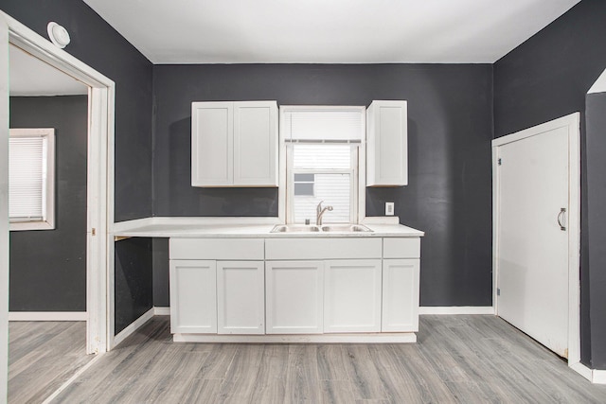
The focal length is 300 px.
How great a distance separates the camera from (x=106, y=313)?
7.66 ft

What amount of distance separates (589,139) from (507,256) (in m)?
1.26

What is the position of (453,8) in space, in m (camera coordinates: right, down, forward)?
(1.11, -1.43, 2.19)

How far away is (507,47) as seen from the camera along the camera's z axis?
274 cm

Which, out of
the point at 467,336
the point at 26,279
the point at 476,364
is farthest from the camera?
the point at 26,279

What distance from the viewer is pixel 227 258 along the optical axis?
238 centimetres

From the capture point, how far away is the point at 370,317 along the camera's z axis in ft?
7.89

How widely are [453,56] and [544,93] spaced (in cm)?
89

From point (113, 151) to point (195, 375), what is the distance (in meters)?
1.82

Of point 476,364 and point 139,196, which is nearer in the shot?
point 476,364

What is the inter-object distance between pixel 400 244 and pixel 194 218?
6.60 ft

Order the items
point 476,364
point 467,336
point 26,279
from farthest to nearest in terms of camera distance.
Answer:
point 26,279 → point 467,336 → point 476,364

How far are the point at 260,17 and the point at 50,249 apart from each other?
10.1 feet

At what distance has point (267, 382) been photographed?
195 cm

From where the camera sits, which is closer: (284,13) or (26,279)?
(284,13)

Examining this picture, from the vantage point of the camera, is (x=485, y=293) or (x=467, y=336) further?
(x=485, y=293)

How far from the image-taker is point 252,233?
2.40m

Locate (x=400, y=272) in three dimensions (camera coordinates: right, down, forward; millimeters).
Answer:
(791, 579, 2412)

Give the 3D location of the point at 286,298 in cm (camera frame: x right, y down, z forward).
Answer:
(-13, 78, 240)

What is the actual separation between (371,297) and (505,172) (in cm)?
182

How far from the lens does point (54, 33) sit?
1794 mm

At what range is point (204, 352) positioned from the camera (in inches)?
91.0

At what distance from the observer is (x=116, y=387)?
1.90 metres
